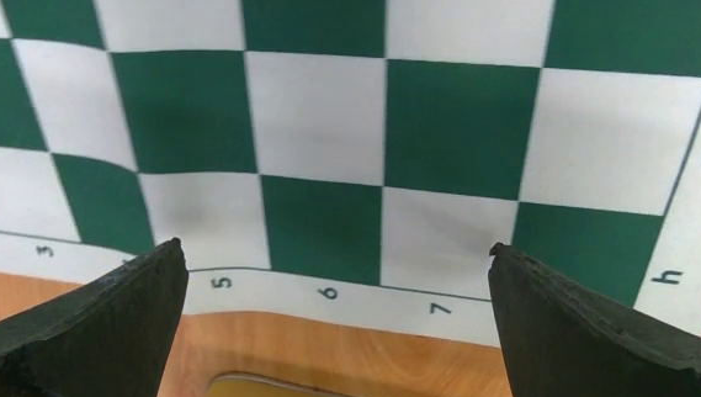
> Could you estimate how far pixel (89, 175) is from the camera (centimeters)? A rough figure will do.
17 cm
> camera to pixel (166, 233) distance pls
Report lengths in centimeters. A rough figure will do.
18 cm
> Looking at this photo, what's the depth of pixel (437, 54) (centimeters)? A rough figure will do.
13 cm
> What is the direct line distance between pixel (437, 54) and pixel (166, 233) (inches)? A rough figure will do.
4 in
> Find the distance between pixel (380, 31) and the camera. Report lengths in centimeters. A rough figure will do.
13 cm
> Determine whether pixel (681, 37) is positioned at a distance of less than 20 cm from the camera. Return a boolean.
true
